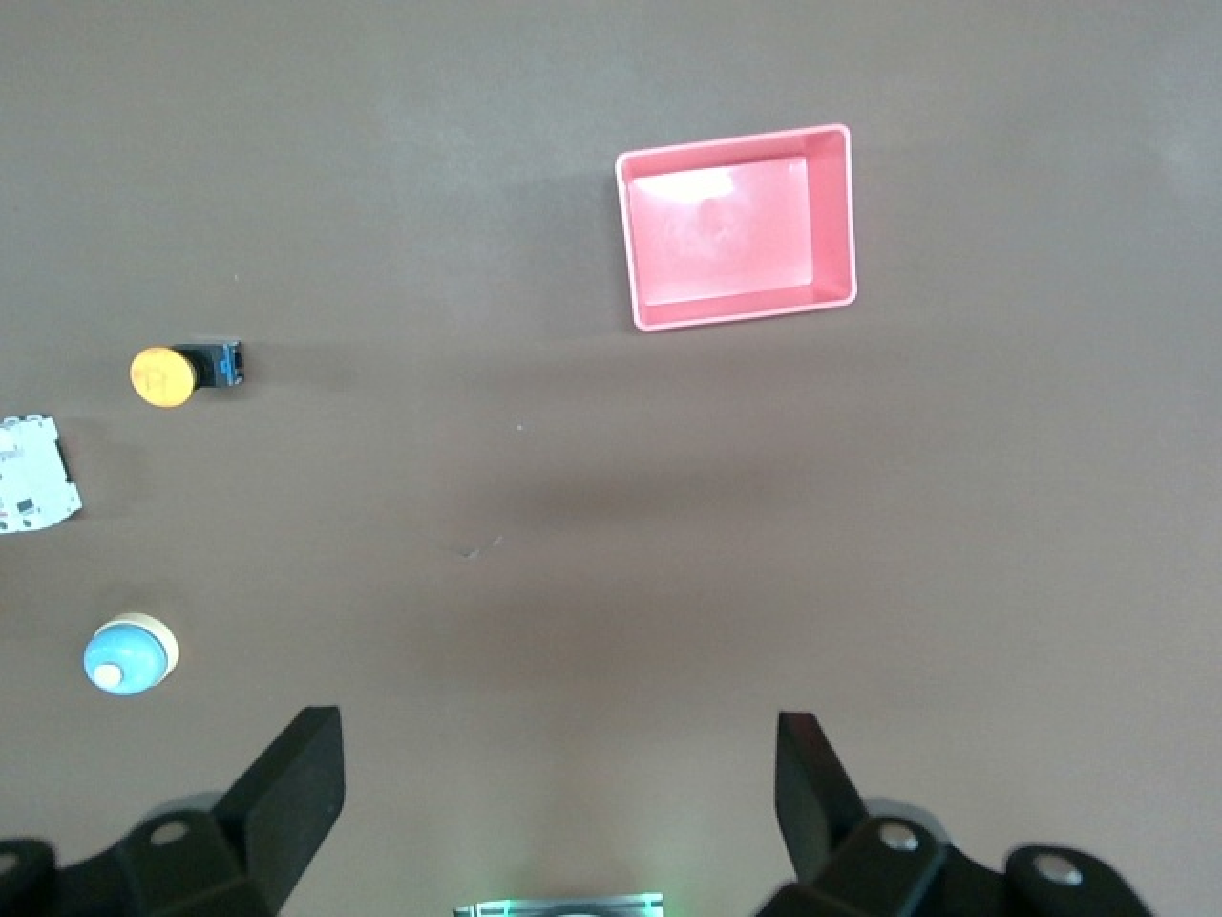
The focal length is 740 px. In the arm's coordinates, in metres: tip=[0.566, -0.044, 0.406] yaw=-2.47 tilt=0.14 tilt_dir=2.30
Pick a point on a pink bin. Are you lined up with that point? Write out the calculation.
Pink bin: pixel (739, 220)
Going straight down, the gripper lands at: (590, 404)
Error right in the picture ≈ 0.109 m
Error up in the picture ≈ 0.131 m
Picture right, in the arm's axes = (cos(yaw), sin(yaw)) = (cos(-2.47), sin(-2.47)) = (-0.783, -0.622)
Picture up, in the arm's axes = (-sin(yaw), cos(yaw)) = (0.622, -0.783)
Move = error right × picture right + error up × picture up = 0.109 × (-0.783, -0.622) + 0.131 × (0.622, -0.783) = (-0.004, -0.170) m
Goal = tip + move = (0.566, -0.044) + (-0.004, -0.170) = (0.562, -0.214) m
Distance to move = √((-0.004)² + (-0.170)²) = 0.170 m
Lined up (within 0.02 m)? 0.170 ≥ 0.02, so no
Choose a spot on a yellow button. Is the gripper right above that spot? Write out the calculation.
Yellow button: pixel (163, 373)
Going straight down, the gripper lands at: (590, 404)
Error right in the picture ≈ -0.269 m
Error up in the picture ≈ 0.040 m
Picture right, in the arm's axes = (cos(yaw), sin(yaw)) = (cos(-2.47), sin(-2.47)) = (-0.783, -0.622)
Picture up, in the arm's axes = (-sin(yaw), cos(yaw)) = (0.622, -0.783)
Move = error right × picture right + error up × picture up = -0.269 × (-0.783, -0.622) + 0.040 × (0.622, -0.783) = (0.236, 0.136) m
Goal = tip + move = (0.566, -0.044) + (0.236, 0.136) = (0.802, 0.092) m
Distance to move = √(0.236² + 0.136²) = 0.272 m
Lined up (within 0.02 m)? 0.272 ≥ 0.02, so no
